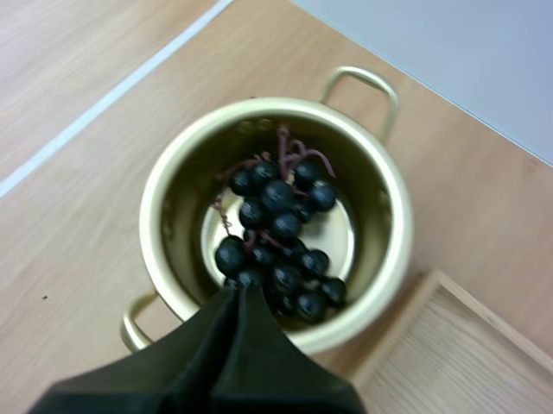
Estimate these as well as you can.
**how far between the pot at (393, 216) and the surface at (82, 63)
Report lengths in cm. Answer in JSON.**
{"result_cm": 33}

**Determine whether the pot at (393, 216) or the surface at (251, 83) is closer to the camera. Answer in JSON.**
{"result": "pot at (393, 216)"}

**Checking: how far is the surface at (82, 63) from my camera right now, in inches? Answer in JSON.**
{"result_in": 13}

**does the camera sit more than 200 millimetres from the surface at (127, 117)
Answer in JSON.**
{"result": true}

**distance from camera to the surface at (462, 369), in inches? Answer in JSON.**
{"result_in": 9}

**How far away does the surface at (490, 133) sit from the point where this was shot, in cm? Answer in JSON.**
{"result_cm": 29}

